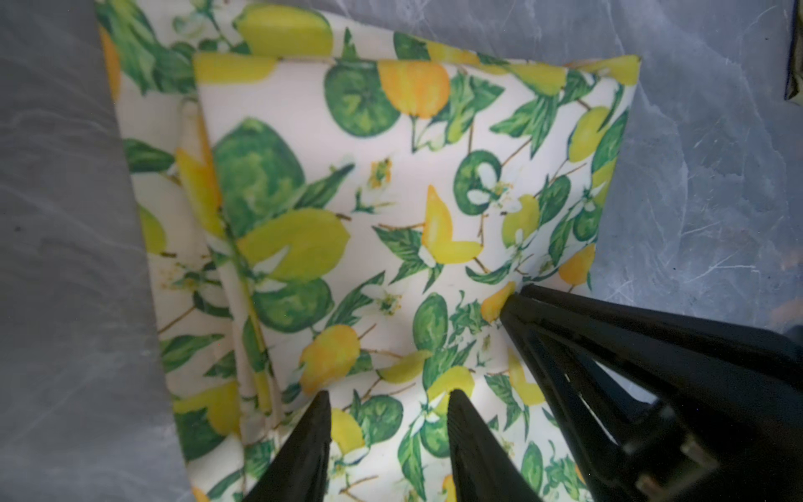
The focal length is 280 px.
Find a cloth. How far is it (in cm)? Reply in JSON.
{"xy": [389, 189], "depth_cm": 8.2}
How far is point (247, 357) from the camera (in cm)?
8.7
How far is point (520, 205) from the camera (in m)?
0.108
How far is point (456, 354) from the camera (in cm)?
12.4
